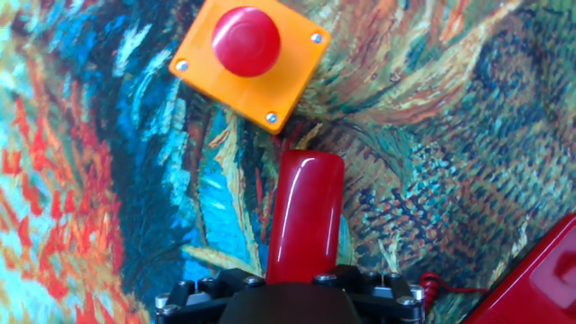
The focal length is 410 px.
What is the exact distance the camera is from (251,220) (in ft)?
1.051

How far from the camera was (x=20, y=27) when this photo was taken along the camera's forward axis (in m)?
0.317

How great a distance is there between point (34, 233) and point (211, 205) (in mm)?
139

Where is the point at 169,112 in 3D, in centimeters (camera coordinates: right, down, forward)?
(-9.6, -4.4, 31.9)

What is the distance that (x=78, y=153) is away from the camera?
318 millimetres

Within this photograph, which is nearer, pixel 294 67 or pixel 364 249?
pixel 294 67

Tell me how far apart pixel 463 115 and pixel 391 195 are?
84mm

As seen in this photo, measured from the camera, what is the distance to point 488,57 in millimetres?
323

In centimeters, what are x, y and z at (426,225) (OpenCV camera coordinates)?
(10.6, 4.6, 32.1)

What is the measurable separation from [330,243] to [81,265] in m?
0.196

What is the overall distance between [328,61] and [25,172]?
0.827ft

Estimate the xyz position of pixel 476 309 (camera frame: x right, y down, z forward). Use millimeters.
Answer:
(132, 101, 292)

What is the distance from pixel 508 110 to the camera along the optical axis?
1.060 ft

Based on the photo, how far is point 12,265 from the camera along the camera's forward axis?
0.317 meters

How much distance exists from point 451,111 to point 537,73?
2.94 inches

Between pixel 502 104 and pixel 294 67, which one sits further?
pixel 502 104

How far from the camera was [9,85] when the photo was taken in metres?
0.317

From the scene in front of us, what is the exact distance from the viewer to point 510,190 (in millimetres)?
324

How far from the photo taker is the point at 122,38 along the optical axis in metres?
0.319

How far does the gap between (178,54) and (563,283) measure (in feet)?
0.980

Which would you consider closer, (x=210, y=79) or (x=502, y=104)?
(x=210, y=79)
